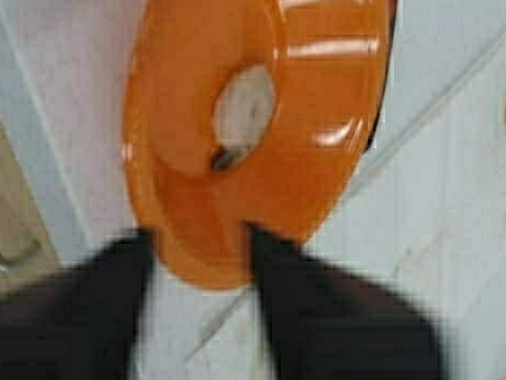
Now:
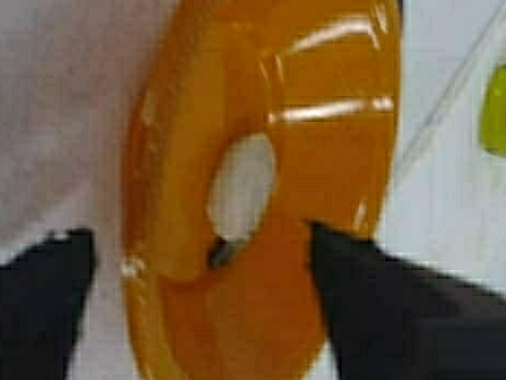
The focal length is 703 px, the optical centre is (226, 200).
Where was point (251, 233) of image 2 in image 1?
[251, 147]
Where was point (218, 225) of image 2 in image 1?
[219, 138]
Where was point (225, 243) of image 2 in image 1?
[226, 152]
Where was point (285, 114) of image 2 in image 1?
[288, 53]
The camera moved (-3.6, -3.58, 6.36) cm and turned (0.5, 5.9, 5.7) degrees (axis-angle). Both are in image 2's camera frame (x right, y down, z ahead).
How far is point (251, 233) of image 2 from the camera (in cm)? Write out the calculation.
Same point in image 1: (251, 147)
Lens distortion: small
Without the rotation = (251, 147) rotated by (-0.5, -5.9, -5.7) degrees = (174, 154)
Parallax in y = 154 − 233 = -79 px
Pixels from centre = 154 − 200 = -46 px
Depth = (focal length × move down − pixels from centre × move ahead) ÷ parallax = (703 × (-3.58) − (-46) × 6.36) ÷ (-79) = (-2516.74 − (-292.56)) ÷ (-79) = -2224.18 ÷ (-79) = 28.2 cm
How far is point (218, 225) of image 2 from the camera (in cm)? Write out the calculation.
Same point in image 1: (219, 138)
Lens distortion: small
Without the rotation = (219, 138) rotated by (-0.5, -5.9, -5.7) degrees = (141, 148)
Parallax in x = 141 − 218 = -77 px
Pixels from centre = 141 − 226 = -85 px
Depth = (focal length × move right − pixels from centre × move ahead) ÷ parallax = (703 × (-3.6) − (-85) × 6.36) ÷ (-77) = (-2530.8 − (-540.6)) ÷ (-77) = -1990.2 ÷ (-77) = 25.8 cm
